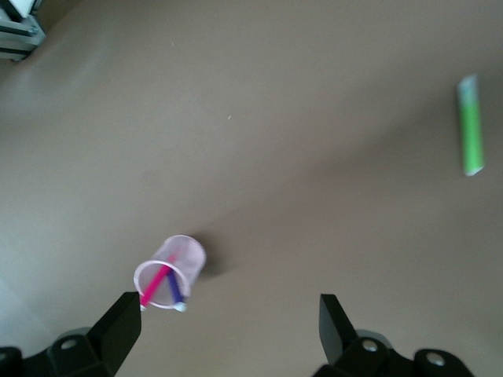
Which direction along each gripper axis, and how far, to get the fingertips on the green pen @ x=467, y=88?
right 29.9 centimetres; up 16.7 centimetres; forward 25.7 centimetres

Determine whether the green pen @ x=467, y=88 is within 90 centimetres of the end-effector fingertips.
yes

